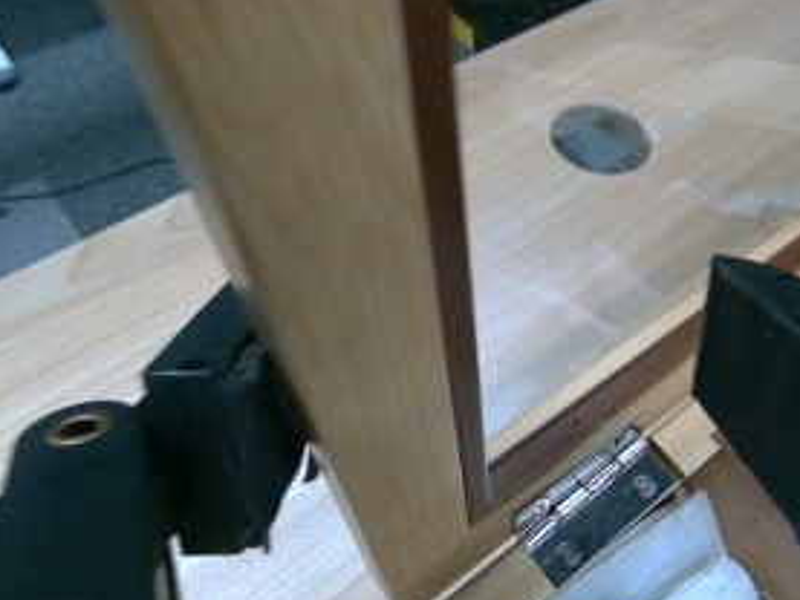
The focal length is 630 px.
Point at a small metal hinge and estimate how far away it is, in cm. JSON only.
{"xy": [625, 480], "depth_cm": 13.8}
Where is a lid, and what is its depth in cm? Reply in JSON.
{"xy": [732, 111], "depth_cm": 32.7}
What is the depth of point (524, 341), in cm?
24.0
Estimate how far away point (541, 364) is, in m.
0.236
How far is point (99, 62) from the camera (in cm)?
131.4
